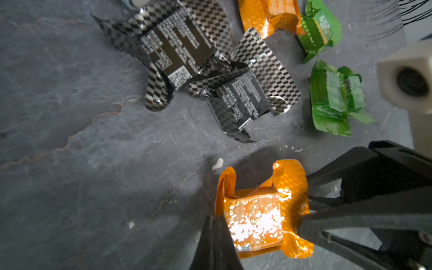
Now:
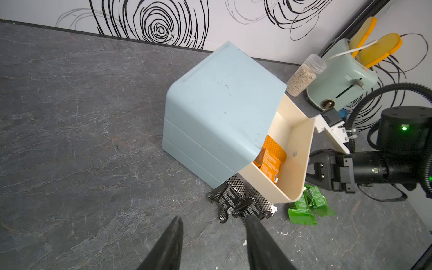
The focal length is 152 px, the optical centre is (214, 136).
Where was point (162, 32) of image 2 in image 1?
out of view
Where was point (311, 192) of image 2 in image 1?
[350, 84]
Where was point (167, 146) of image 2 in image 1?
out of view
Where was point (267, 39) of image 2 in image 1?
out of view
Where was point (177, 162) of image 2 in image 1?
out of view
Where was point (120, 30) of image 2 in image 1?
out of view
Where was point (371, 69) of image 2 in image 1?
out of view
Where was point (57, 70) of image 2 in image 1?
out of view
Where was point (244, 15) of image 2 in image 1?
out of view
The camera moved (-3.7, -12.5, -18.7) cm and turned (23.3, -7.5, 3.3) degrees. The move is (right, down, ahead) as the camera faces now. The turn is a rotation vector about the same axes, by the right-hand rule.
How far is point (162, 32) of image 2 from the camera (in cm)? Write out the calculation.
Match in image 1: out of view, so can't triangulate
Depth ≈ 47.2 cm
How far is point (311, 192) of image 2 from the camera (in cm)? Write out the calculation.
Match in image 1: (350, 84)
Lens distortion: small
With the camera's turn undone = (350, 84) rotated by (-23.3, 7.5, -3.3) degrees = (377, 137)
Shift in x = 377 - 311 = 66 px
Pixels from centre = 377 - 214 = 163 px
Depth = (focal length * move right - pixels from centre * move ahead) / shift = (152 * (-3.7) - 163 * (-18.7)) / 66 = (-562.4 - (-3048.1)) / 66 = 2485.7 / 66 = 37.7 cm
